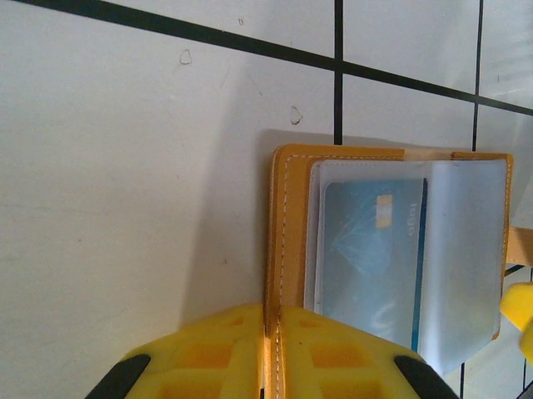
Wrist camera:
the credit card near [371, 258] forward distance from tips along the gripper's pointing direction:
0.7 in
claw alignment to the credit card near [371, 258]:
1.3 in right; 0.4 in up
